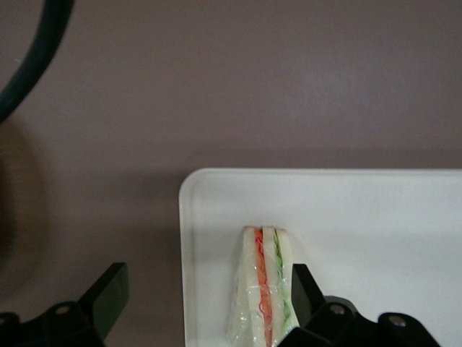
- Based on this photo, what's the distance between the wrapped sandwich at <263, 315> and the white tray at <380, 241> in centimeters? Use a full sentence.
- As the crow flies, the wrapped sandwich at <263, 315> to the white tray at <380, 241> is 14.7 centimeters.
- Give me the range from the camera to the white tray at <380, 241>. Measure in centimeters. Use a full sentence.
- The distance from the camera to the white tray at <380, 241> comes out to 29.5 centimeters.
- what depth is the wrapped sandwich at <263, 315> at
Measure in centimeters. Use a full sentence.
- The camera sees the wrapped sandwich at <263, 315> at a depth of 25.2 centimeters.
